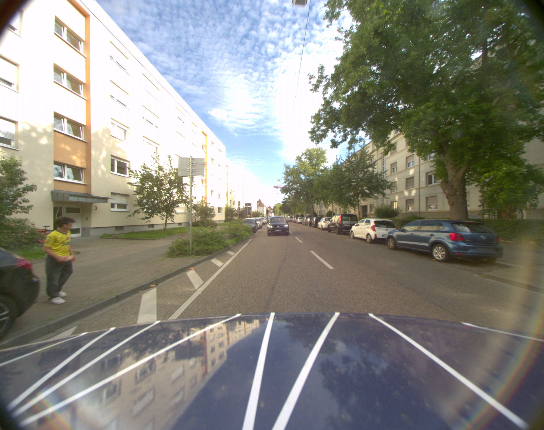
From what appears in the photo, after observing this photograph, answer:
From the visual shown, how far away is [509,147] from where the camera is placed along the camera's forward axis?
8.40 m

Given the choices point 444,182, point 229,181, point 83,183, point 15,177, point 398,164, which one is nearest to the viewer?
point 15,177

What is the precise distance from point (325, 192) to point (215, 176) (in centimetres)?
1912

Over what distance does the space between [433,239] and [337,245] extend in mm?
4380

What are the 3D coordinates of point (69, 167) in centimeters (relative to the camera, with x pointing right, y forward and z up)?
(-1242, 1168, 306)

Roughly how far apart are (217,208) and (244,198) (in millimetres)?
33447

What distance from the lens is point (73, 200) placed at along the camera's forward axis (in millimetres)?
10556

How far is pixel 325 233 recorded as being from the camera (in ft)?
56.4

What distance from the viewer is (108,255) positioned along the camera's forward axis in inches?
318

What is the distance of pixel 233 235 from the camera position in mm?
12251

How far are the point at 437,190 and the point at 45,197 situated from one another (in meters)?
33.1

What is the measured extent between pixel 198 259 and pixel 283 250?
3879 mm

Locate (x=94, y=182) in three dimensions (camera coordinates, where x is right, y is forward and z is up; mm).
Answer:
(-11891, 12703, 2308)

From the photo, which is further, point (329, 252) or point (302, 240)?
point (302, 240)

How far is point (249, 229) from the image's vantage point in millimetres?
16197

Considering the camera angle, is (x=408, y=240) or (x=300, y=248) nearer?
(x=408, y=240)

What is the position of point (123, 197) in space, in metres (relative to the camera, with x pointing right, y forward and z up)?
(-11.90, 15.17, 1.59)

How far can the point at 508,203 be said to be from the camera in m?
10.4

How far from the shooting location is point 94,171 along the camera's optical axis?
41.6ft

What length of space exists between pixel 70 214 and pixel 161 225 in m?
7.27

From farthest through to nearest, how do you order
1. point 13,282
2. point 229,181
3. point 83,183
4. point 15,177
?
point 229,181 → point 83,183 → point 15,177 → point 13,282

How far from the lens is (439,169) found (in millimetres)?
11789

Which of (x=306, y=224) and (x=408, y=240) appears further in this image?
(x=306, y=224)
